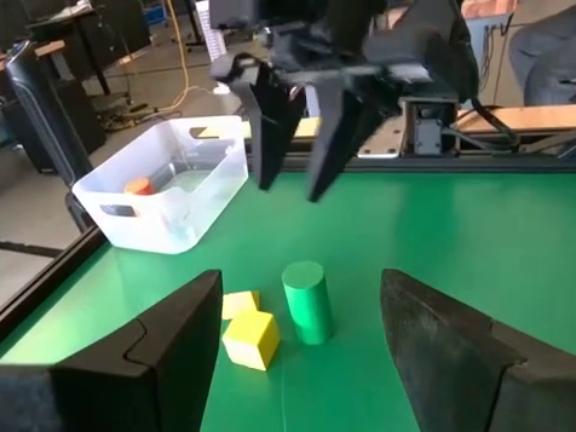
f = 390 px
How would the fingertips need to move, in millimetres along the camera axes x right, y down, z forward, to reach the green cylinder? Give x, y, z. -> (13, 20, 159)
